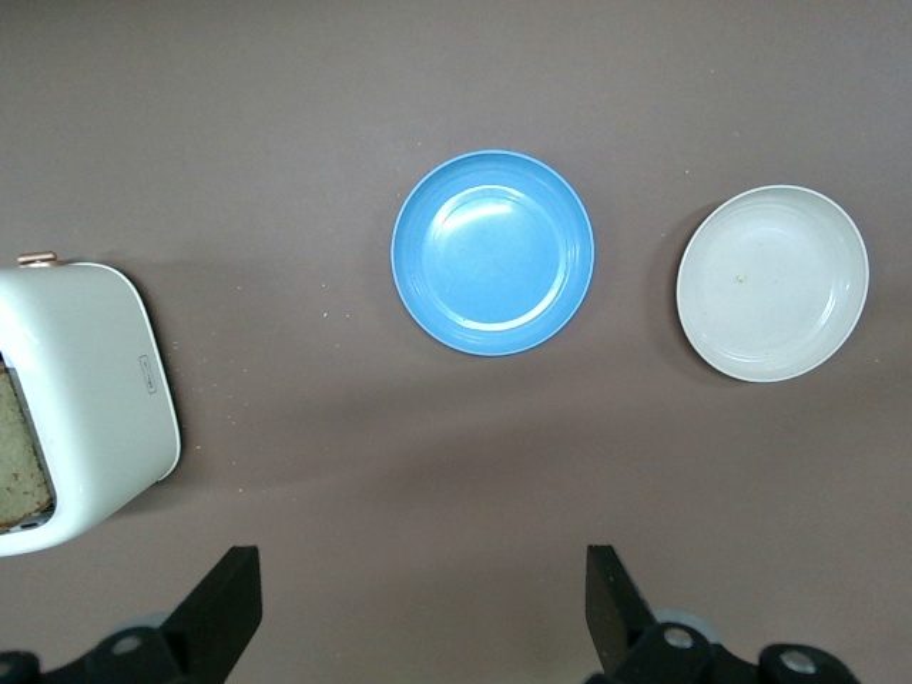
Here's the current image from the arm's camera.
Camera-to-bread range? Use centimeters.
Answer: 40.3 cm
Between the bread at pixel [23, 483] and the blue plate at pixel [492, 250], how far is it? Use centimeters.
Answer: 43.2 cm
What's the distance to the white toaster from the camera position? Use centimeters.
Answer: 44.1 cm
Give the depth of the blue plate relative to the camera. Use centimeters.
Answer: 55.3 cm
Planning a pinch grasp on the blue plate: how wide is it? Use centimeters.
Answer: 19.7 cm
